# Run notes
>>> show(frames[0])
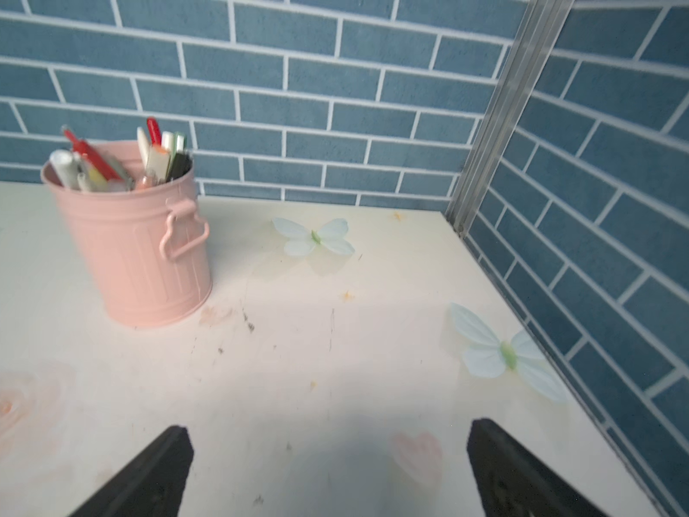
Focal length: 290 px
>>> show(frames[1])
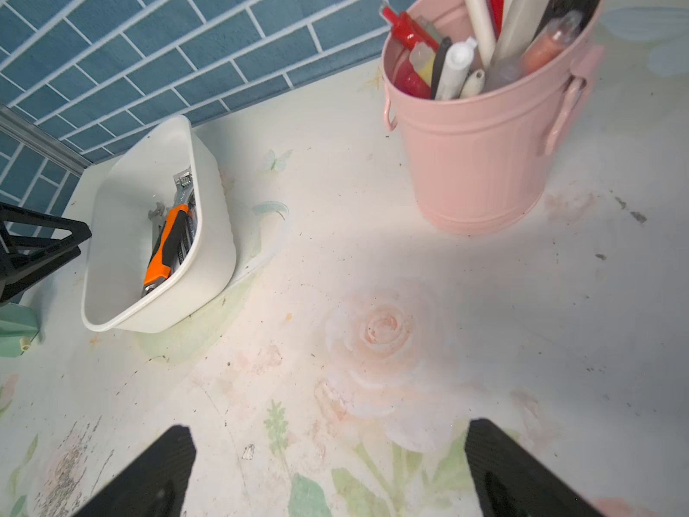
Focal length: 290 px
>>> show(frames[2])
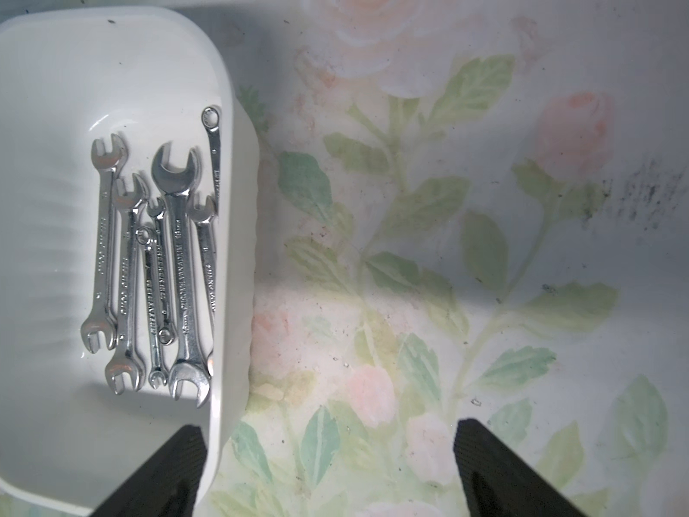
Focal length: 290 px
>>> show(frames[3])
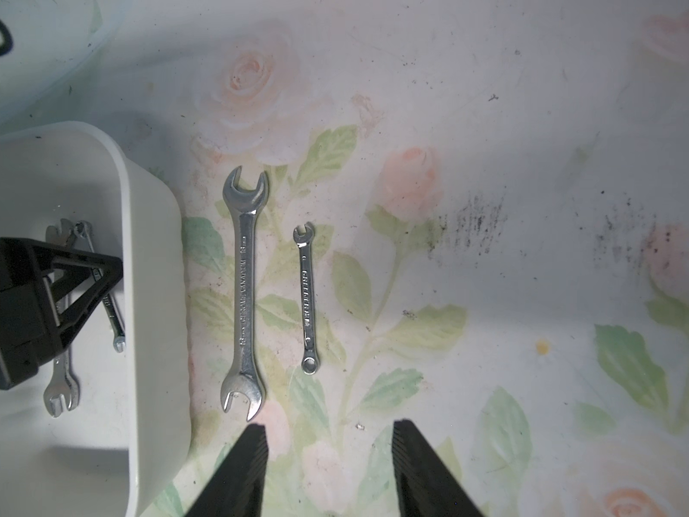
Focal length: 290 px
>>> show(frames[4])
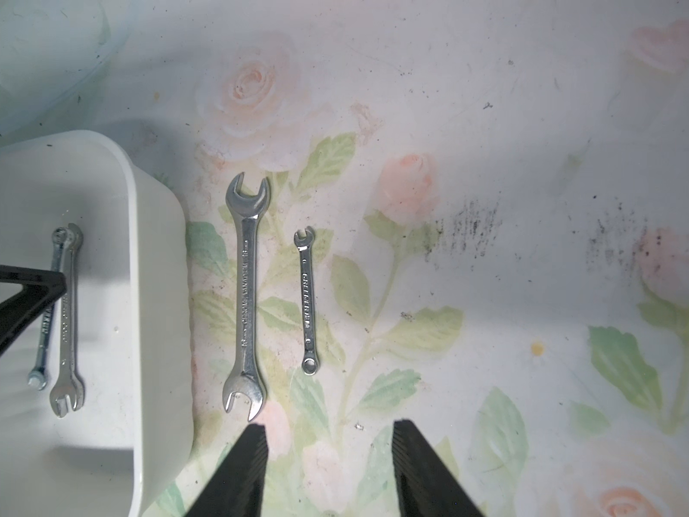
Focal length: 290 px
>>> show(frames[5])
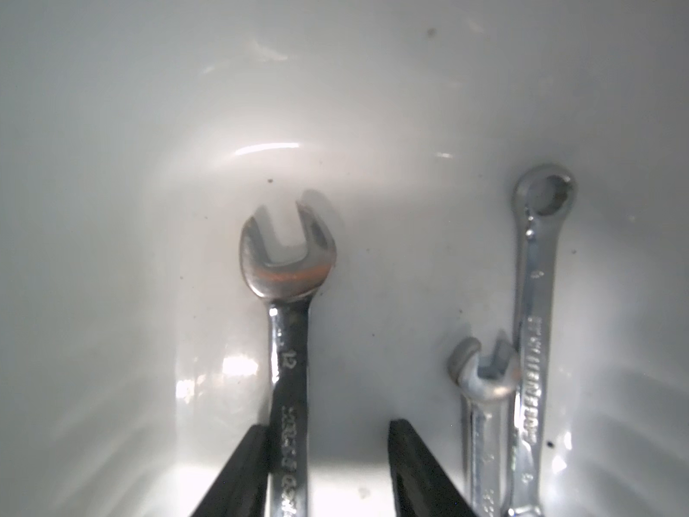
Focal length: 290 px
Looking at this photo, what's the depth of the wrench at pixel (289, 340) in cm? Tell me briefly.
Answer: The wrench at pixel (289, 340) sits about 8.5 cm away.
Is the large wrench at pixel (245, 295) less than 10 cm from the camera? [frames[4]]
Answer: no
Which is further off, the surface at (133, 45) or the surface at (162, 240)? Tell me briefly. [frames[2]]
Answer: the surface at (162, 240)
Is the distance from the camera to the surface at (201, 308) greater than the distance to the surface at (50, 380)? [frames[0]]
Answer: yes
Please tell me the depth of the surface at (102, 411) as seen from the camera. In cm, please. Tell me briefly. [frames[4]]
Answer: Looks like 22.0 cm.
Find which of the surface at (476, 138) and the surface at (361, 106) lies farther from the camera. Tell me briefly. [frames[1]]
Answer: The farther one is the surface at (361, 106).
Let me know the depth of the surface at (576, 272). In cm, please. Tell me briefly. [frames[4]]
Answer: The camera is 19.8 cm from the surface at (576, 272).
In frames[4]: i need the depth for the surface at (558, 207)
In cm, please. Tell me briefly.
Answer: Its depth is about 20.3 cm.
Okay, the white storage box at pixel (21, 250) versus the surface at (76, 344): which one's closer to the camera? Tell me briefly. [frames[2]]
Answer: The closer one is the white storage box at pixel (21, 250).
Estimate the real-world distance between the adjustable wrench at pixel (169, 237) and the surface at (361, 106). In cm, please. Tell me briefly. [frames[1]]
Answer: Just about 26.5 cm.
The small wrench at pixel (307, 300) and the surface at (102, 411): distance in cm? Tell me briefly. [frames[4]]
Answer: That's roughly 19.4 cm.
